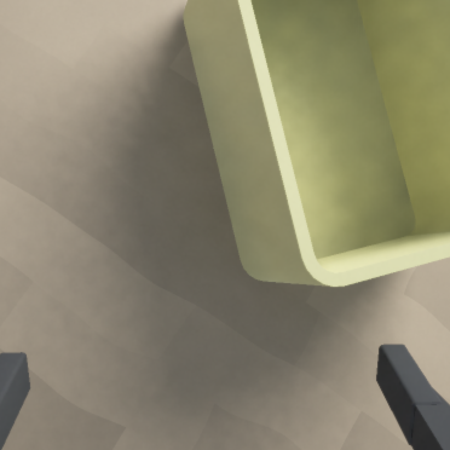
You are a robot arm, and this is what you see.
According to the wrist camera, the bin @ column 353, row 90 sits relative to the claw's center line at 7.3 centimeters up.
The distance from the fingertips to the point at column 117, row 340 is 4.5 centimeters.
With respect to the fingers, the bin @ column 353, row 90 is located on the right.
